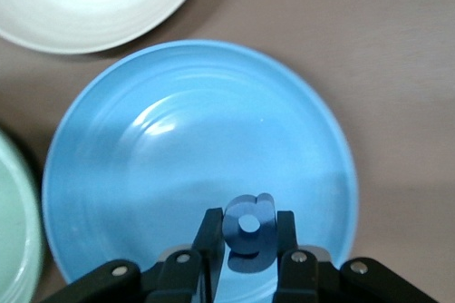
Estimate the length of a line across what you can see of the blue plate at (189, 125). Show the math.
True size ~ 20.6 cm
Edges: (47, 165), (348, 148)
Apparent size = sqrt((348 - 47)**2 + (165 - 148)**2) = 301 px
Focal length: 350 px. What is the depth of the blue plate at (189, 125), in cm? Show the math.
Distance = focal length * true size / apparent size = 350 * 20.6 / 301 = 24.0 cm
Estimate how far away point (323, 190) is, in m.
0.23
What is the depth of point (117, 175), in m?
0.25
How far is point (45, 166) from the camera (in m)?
0.24
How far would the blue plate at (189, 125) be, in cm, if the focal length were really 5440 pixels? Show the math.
Distance = focal length * true size / apparent size = 5440 * 20.6 / 301 = 372.3 cm
